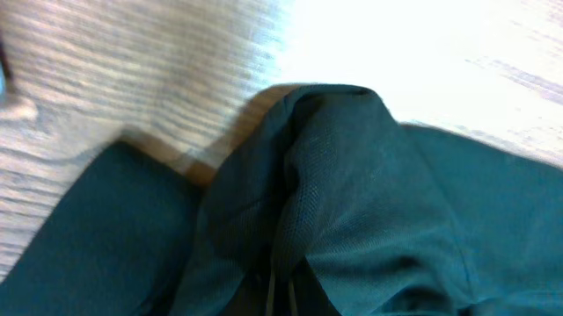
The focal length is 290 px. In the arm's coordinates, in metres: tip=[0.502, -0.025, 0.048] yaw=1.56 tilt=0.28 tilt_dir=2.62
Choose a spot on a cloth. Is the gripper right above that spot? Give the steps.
Cloth: pixel (369, 202)
Where the gripper would land: (266, 202)
Error right in the image ≈ 0.052 m
Error up in the image ≈ 0.002 m
Image right, in the arm's axes = (cos(yaw), sin(yaw)) = (cos(1.56), sin(1.56)) = (0.011, 1.000)
Image up, in the arm's axes = (-sin(yaw), cos(yaw)) = (-1.000, 0.011)
Move = error right × image right + error up × image up = 0.052 × (0.011, 1.000) + 0.002 × (-1.000, 0.011) = (-0.001, 0.052) m
New position = tip + move = (0.502, -0.025) + (-0.001, 0.052) = (0.501, 0.027) m
Length of the move = √((-0.001)² + 0.052²) = 0.052 m
Lined up (within 0.02 m)? 0.052 ≥ 0.02, so no
